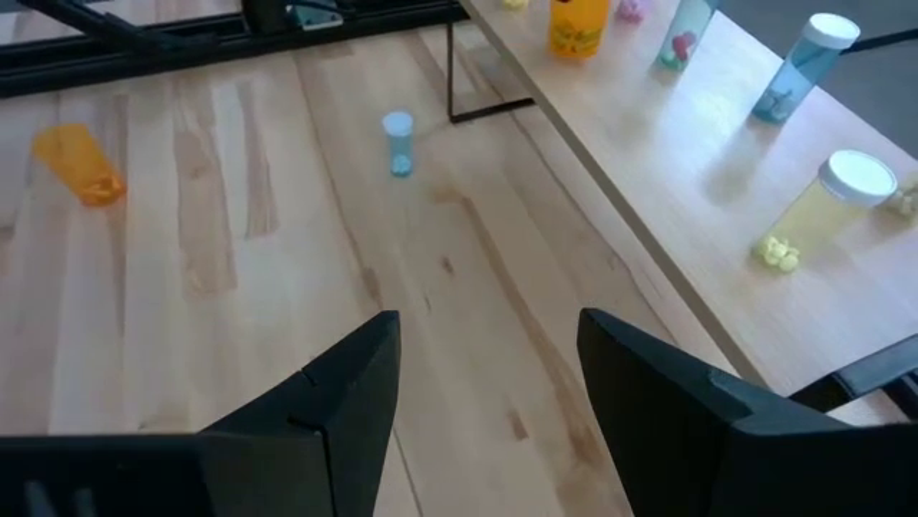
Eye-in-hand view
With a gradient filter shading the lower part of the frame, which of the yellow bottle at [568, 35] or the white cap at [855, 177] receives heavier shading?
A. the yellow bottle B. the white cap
B
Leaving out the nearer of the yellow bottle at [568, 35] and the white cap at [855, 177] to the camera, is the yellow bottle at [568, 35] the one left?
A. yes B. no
A
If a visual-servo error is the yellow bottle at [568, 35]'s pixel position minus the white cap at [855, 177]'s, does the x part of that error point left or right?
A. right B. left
B
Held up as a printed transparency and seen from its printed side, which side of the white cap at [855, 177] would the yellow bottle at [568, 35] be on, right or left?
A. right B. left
B
